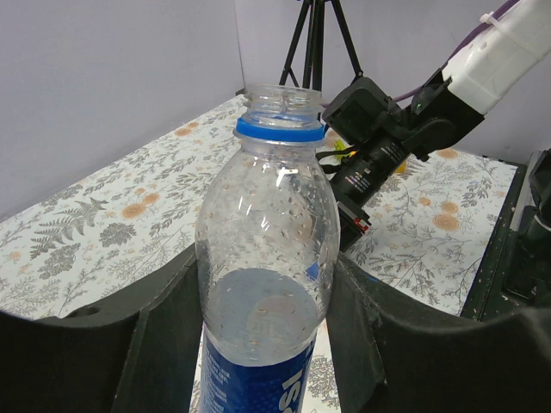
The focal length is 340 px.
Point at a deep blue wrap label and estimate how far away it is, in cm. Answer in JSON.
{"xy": [232, 387], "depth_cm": 12.5}
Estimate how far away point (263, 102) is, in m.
0.11
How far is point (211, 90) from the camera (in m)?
0.92
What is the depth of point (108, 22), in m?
0.65
